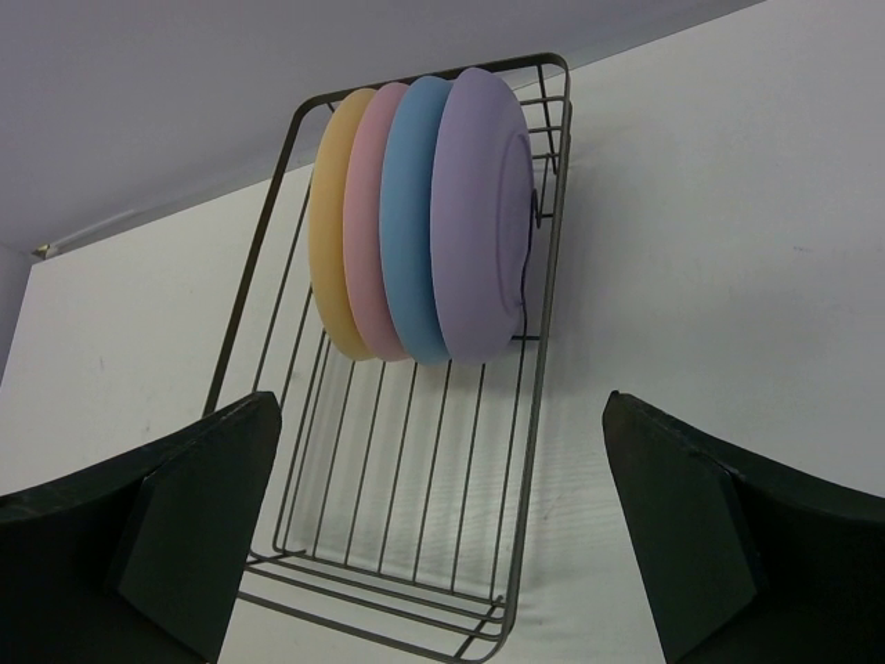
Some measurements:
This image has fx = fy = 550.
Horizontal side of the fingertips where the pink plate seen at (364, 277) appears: left
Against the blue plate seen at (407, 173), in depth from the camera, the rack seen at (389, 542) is farther.
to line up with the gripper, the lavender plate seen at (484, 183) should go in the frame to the left.
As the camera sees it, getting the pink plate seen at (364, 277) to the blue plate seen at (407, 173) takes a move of 2.6 cm right, 5.3 cm up and 2.4 cm back.
